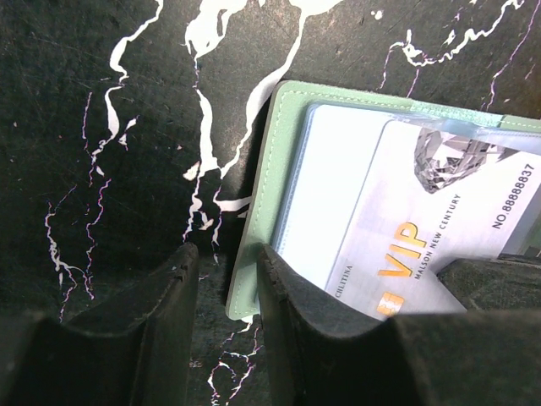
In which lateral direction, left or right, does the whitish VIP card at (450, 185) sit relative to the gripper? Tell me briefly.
The answer is right.
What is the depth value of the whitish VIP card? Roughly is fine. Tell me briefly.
It's about 14cm away.
